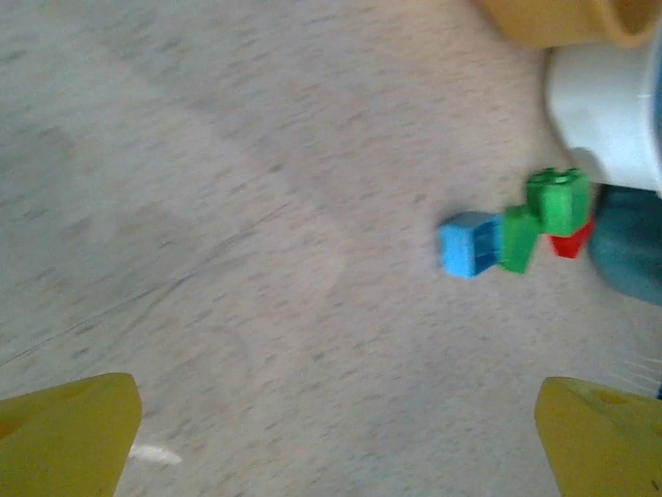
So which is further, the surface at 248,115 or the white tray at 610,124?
The more distant is the white tray at 610,124.
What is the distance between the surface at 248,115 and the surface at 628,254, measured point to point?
That's roughly 34.9 cm.
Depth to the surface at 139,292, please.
That's 14.8 cm.
